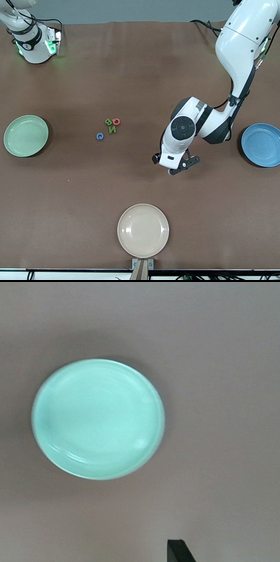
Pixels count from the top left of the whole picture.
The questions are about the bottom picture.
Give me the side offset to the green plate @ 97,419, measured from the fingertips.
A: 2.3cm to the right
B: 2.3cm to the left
A

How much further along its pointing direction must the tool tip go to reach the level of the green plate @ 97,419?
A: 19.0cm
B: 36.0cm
B

